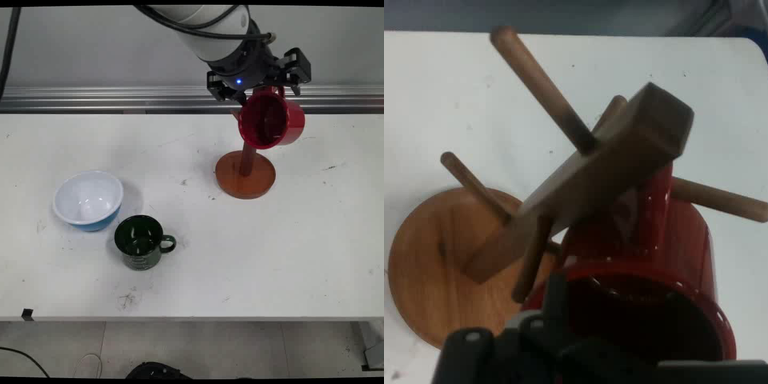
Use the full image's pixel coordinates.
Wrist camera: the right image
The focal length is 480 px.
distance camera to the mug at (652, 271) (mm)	198
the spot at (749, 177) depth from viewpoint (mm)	635
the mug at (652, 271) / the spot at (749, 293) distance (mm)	422
